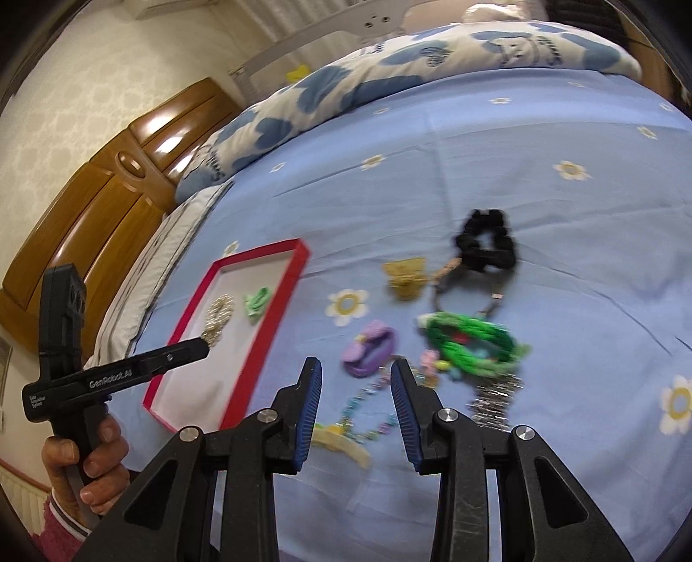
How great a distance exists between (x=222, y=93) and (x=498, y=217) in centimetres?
186.6

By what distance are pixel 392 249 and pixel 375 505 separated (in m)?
0.247

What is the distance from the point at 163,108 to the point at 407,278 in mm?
1581

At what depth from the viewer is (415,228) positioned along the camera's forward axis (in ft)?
0.961

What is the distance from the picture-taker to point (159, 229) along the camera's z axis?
2.694 ft

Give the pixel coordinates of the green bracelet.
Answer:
(472, 344)

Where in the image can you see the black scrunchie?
(487, 242)

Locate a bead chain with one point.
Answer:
(368, 402)

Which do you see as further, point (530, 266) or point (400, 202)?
point (400, 202)

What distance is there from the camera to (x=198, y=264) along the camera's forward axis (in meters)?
0.538

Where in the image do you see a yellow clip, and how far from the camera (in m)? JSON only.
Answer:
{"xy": [342, 441], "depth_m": 0.177}

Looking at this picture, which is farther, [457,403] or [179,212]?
[179,212]

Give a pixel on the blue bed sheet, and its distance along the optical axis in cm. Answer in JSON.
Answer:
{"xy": [541, 208], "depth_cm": 22.5}

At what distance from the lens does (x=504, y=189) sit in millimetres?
262

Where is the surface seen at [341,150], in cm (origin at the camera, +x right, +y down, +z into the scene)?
(-2.5, -32.8, 53.3)

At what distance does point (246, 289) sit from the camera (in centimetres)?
37.8

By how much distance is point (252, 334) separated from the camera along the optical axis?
1.023ft

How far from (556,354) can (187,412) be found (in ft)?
1.310

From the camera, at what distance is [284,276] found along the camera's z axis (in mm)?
310

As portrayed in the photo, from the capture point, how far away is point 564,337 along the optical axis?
152mm

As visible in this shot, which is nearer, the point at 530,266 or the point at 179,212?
the point at 530,266

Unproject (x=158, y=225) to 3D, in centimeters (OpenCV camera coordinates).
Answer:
(-84.2, -30.9, 90.7)

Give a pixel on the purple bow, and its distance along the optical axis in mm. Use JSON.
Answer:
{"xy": [370, 352], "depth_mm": 222}
